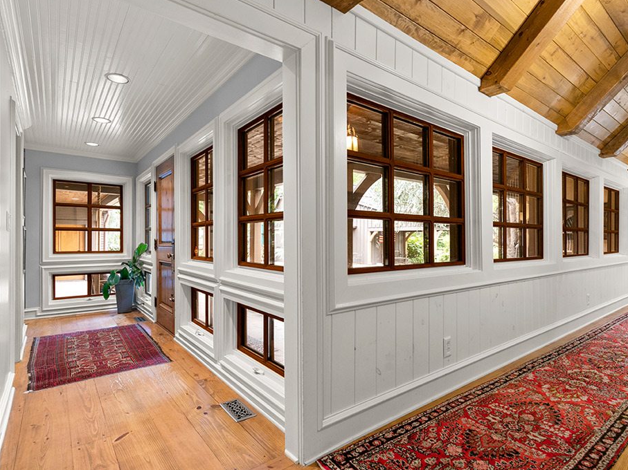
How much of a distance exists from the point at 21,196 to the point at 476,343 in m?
4.13

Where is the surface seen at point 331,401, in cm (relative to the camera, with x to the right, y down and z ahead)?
(9, 86, 183)

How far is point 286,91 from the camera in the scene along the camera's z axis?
1.79 metres

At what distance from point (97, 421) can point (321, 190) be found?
194 cm

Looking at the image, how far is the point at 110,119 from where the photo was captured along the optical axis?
3.85m

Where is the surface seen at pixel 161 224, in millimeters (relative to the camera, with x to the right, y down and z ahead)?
(-1842, -129, 4329)

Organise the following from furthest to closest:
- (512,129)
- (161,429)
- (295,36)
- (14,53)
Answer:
(512,129), (14,53), (161,429), (295,36)

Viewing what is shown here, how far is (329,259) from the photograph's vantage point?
1812mm

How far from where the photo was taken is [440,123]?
2564 millimetres

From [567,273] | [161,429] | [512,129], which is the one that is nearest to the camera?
[161,429]

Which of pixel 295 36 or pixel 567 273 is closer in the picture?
pixel 295 36

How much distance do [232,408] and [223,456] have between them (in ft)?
1.66

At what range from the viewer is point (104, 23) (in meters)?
2.15

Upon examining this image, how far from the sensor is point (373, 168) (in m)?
2.24

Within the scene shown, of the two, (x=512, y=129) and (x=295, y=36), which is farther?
(x=512, y=129)

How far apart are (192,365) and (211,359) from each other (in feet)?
0.79

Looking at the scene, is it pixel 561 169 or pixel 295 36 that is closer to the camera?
pixel 295 36

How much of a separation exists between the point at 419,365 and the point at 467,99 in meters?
1.95

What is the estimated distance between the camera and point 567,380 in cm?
260

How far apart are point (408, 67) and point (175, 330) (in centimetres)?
331

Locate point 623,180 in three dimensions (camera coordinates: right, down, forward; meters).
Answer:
(4.96, -0.88, 5.50)

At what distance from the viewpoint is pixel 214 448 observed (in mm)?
1868

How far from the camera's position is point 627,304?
5499 millimetres
